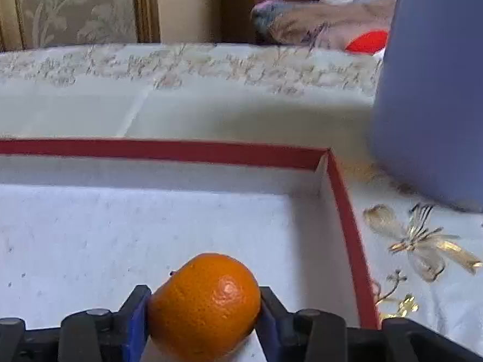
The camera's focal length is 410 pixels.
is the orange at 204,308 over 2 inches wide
No.
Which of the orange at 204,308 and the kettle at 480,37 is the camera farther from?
The kettle.
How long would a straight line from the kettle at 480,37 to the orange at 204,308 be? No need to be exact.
9 inches.
